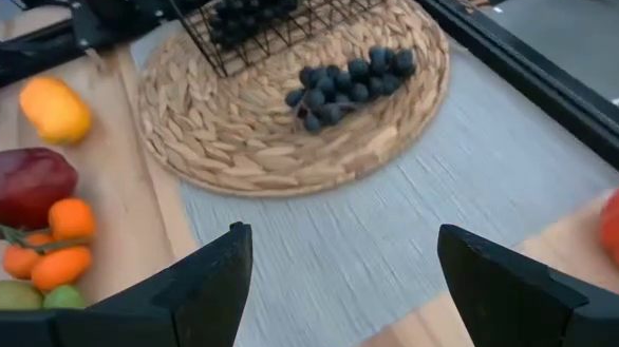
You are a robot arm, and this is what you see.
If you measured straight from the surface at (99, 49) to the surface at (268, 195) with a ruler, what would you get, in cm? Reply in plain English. The vector from the surface at (99, 49) to the surface at (268, 195) has a length of 35.5 centimetres.
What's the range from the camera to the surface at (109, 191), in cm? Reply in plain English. Measured from the camera, the surface at (109, 191) is 36.0 centimetres away.
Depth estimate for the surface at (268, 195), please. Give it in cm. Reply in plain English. The range from the camera to the surface at (268, 195) is 32.2 centimetres.
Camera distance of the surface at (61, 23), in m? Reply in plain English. From the viewpoint of this photo, the surface at (61, 23) is 0.505 metres away.
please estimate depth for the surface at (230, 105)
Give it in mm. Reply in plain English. The distance between the lens and the surface at (230, 105) is 385 millimetres.
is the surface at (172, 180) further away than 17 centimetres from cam yes
